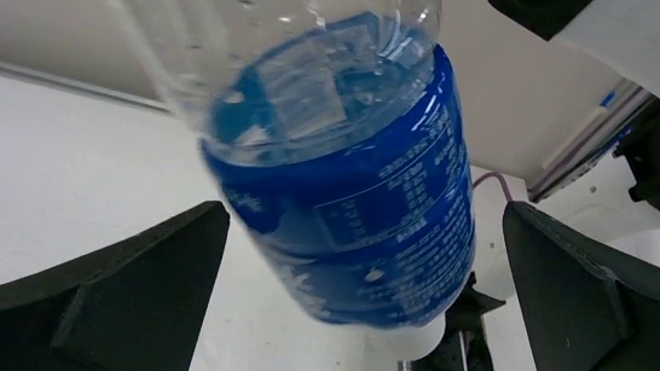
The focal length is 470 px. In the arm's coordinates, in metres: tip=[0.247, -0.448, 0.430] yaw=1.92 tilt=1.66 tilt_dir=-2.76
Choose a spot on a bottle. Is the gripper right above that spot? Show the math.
Bottle: at (366, 116)
Going straight down, the gripper lands: below the picture
Offset right in the picture ≈ -0.019 m
Offset up in the picture ≈ -0.021 m (measured in the arm's xy plane; from this camera angle, the point appears above the landing spot)
Picture right, in the arm's axes = (cos(yaw), sin(yaw)) = (cos(1.92), sin(1.92)) = (-0.342, 0.940)
Picture up, in the arm's axes = (-sin(yaw), cos(yaw)) = (-0.940, -0.342)
Move = offset right · picture right + offset up · picture up = -0.019 · (-0.342, 0.940) + (-0.021) · (-0.940, -0.342) = (0.026, -0.011) m
Target = tip + move = (0.247, -0.448) + (0.026, -0.011) = (0.273, -0.459) m
Distance to move = √(0.026² + (-0.011)²) = 0.028 m
Lined up (within 0.02 m)? 0.028 ≥ 0.02, so no
